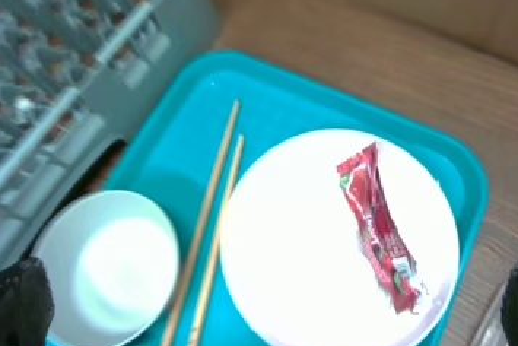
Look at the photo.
Suppose the bowl at (105, 247) gets nudged to the right in the picture; would it end up more centred? -> Yes
Camera's-eye view: which sideways move, left or right, would carry the gripper clear of the red shiny snack wrapper? -> Left
From the viewpoint of someone looking back toward the camera, is the red shiny snack wrapper on their right or left? -> Left
Imagine arms parked at each side of the frame. Which arm, right or left, would need to stretch more to reach the bowl at (105, 247)? -> Right
